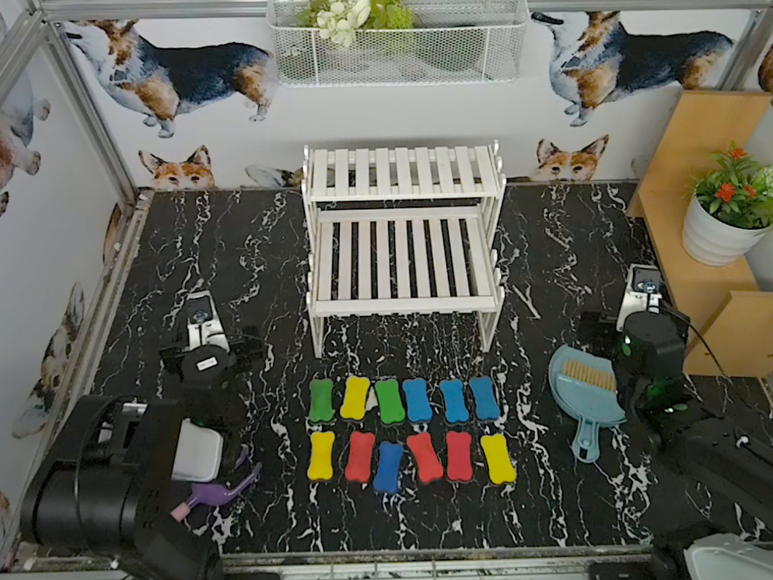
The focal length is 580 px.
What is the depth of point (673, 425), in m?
0.631
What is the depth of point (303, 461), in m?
0.872
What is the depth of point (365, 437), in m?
0.877
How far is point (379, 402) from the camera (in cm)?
93.0
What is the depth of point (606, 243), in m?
1.149
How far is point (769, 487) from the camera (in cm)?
51.6
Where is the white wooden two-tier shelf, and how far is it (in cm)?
(410, 232), 99.7 cm
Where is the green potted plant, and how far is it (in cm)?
(732, 187), 91.3 cm
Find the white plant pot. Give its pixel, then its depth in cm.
(712, 240), 96.3 cm
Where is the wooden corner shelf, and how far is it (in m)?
(727, 327), 0.852 m
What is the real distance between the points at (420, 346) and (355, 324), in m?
0.123
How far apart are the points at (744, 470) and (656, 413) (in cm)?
12.0
